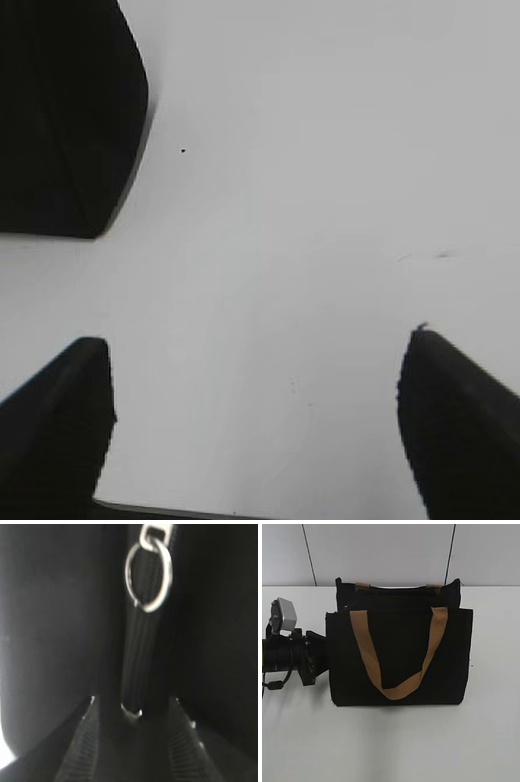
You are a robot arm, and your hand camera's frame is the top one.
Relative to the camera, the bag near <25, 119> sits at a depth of 348 mm.
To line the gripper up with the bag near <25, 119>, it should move 135 mm to the left and 7 mm up.
